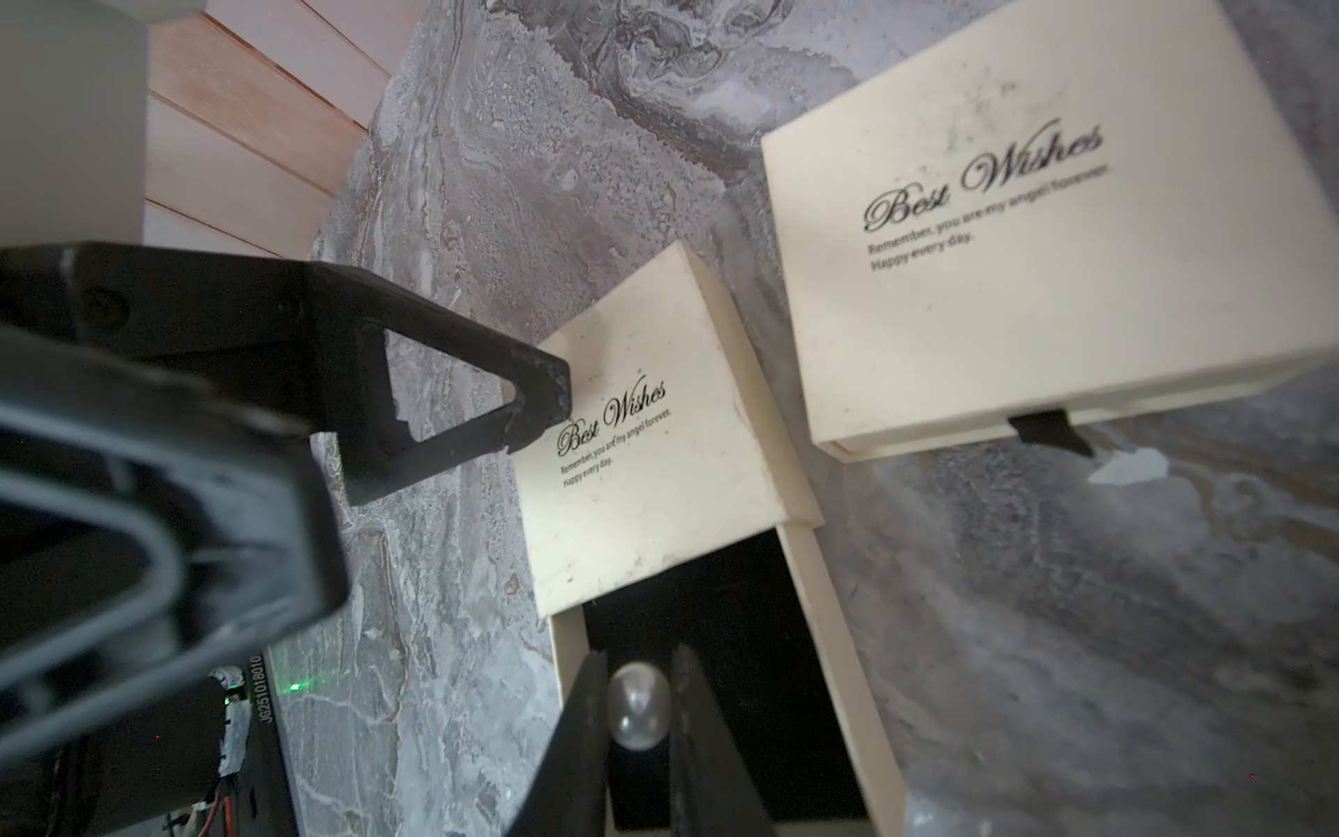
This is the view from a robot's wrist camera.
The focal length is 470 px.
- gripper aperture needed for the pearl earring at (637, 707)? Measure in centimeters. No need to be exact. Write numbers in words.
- One centimetre
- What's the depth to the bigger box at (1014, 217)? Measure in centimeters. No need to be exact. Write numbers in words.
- Nine centimetres
